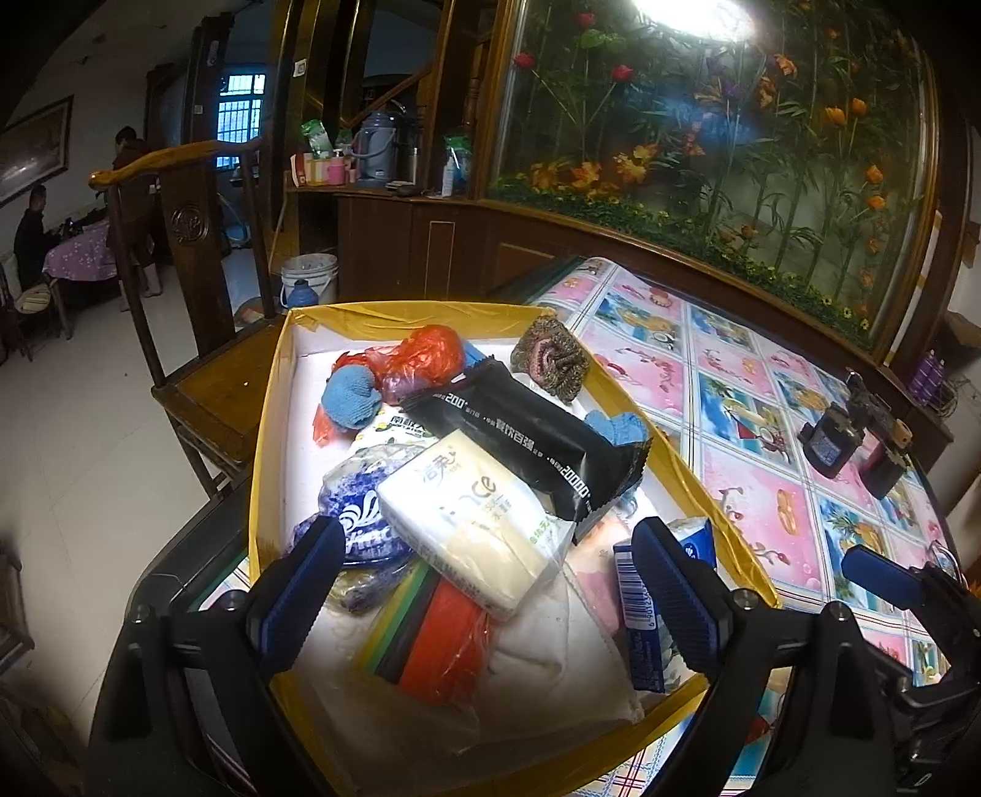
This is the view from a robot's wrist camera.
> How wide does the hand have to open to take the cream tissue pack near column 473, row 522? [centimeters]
6.7
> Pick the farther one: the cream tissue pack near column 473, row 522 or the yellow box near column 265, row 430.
yellow box
